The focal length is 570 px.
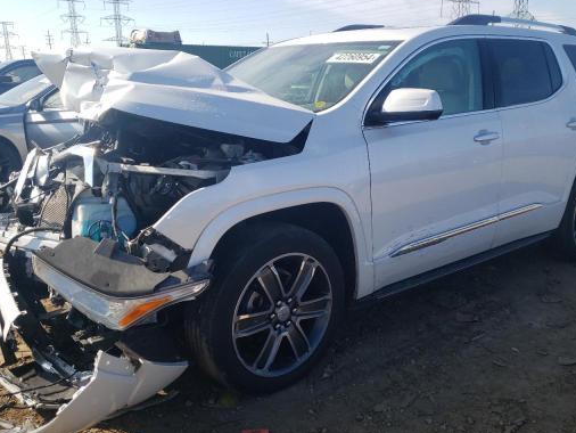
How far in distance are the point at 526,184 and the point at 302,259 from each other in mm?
2131

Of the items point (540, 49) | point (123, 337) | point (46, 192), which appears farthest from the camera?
point (540, 49)

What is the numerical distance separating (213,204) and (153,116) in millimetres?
524

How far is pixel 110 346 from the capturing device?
101 inches

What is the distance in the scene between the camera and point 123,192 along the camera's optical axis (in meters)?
2.96

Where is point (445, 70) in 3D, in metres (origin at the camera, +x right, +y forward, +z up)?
(1.06, 3.80, 0.98)

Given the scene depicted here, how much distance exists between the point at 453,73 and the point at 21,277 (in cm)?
299

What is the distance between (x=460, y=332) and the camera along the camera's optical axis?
3832 mm

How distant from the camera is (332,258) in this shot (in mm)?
3154

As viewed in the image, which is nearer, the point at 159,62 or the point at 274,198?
the point at 274,198

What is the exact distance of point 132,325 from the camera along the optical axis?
249 centimetres

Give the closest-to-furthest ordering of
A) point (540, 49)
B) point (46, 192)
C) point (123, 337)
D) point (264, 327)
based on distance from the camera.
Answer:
point (123, 337)
point (264, 327)
point (46, 192)
point (540, 49)

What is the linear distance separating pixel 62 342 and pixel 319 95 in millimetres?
2034

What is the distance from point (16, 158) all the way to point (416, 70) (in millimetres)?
6915

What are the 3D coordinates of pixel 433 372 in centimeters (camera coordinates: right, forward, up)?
(86, 334, -92)

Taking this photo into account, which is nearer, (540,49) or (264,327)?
(264,327)

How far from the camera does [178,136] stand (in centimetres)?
322

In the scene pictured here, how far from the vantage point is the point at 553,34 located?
4.82 meters

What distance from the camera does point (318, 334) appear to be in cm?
326

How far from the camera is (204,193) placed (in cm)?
267

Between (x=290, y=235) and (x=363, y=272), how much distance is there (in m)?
0.62

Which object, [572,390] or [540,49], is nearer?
[572,390]

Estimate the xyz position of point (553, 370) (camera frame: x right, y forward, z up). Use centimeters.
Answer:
(159, 334, -92)
